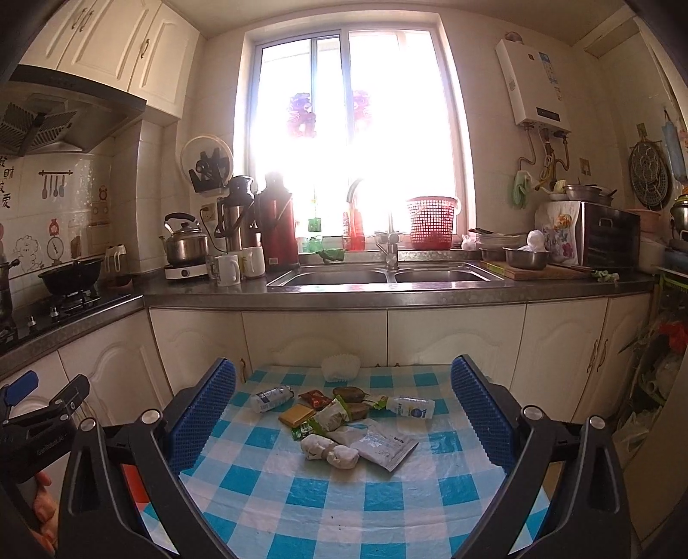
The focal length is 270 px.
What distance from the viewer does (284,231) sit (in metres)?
1.03

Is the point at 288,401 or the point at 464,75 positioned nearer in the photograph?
the point at 288,401

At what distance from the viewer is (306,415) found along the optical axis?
0.47 metres

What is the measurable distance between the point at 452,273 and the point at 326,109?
3.418 ft

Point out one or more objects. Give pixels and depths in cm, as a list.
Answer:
- white label (271,398): 50.5 cm
- blue-and-white label (410,406): 46.2 cm
- white pleated paper cup (340,368): 63.0 cm
- flat grey-white foil pouch (378,443): 39.0 cm
- flat yellow-brown packet (296,415): 47.2 cm
- blue-and-white checked plastic cloth (344,495): 29.6 cm

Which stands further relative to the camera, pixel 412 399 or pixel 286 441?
pixel 412 399

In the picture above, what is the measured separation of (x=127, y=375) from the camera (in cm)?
62.4

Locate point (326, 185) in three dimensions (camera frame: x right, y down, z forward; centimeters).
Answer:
(-9.7, -49.9, 125.0)

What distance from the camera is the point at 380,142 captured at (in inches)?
46.44

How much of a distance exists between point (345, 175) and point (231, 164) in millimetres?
560

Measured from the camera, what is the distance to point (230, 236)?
1031 mm

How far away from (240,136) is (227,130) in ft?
0.28

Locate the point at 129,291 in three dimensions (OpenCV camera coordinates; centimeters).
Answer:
(-98.4, 2.8, 90.5)

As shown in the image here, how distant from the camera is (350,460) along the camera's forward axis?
1.112ft

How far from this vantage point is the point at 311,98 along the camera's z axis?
1.16 meters

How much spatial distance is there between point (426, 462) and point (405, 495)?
0.08 m

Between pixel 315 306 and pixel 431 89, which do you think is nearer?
pixel 315 306

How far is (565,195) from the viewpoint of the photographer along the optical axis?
780 mm
